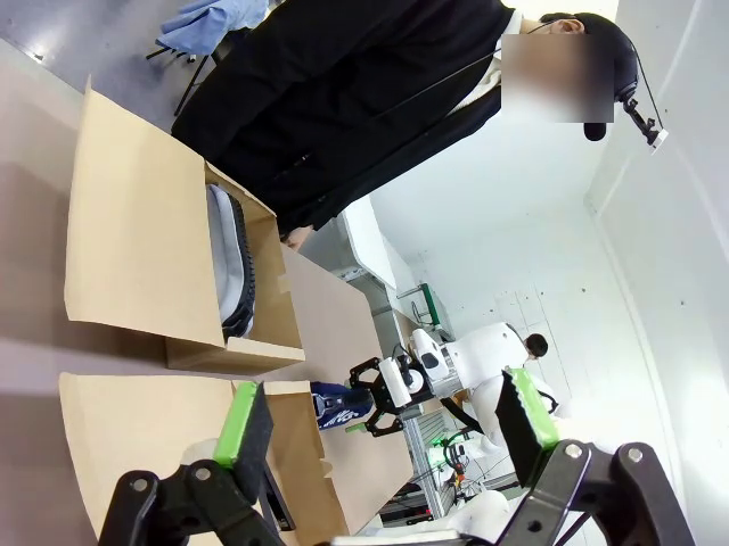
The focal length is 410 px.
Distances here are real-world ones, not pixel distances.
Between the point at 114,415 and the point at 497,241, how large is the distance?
387.9 centimetres

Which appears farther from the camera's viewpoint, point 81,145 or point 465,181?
point 465,181

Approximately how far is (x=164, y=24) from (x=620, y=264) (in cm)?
388.9

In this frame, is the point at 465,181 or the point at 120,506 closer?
the point at 120,506

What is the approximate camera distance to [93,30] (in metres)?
1.400

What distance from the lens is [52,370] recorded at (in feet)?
0.915

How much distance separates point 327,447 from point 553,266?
132.83 inches

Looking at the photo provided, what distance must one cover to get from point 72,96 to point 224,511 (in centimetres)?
51.4

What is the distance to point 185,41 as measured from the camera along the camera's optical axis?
1.645 metres

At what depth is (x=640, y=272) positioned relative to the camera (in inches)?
116.28

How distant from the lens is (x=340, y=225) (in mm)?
1503

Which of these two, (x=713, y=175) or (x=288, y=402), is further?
(x=713, y=175)

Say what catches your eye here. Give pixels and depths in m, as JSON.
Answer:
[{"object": "grey pouch", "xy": [230, 256], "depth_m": 0.469}]

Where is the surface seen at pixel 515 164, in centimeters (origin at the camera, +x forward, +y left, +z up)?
(309.5, -121.5, 92.4)

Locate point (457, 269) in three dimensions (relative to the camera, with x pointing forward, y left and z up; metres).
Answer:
(3.857, -0.881, 0.096)

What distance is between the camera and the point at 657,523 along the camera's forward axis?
0.061 meters

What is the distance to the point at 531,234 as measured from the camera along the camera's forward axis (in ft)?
12.183

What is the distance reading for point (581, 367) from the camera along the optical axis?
312.3 cm
